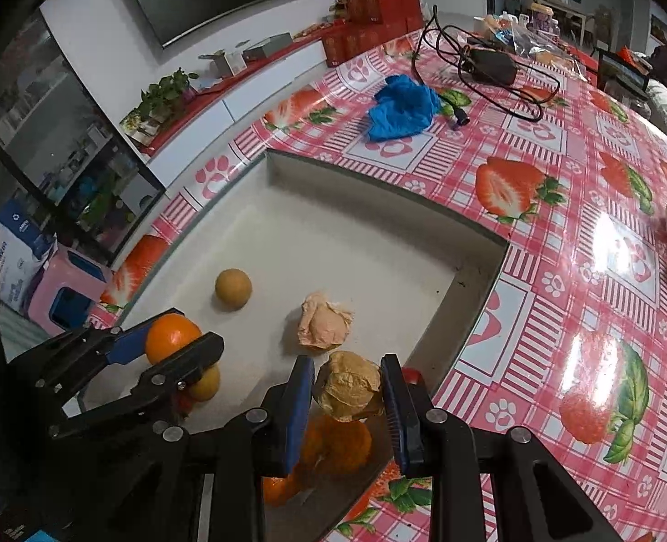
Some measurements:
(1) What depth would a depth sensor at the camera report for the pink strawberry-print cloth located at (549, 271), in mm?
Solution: 150 mm
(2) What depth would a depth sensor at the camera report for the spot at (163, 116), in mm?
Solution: 1162 mm
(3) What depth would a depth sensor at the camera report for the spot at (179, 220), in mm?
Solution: 234 mm
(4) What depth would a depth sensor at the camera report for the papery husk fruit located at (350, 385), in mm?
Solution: 99 mm
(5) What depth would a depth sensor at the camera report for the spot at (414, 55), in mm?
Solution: 355 mm
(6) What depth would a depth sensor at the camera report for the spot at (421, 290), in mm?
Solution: 166 mm
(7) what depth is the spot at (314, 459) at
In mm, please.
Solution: 105 mm
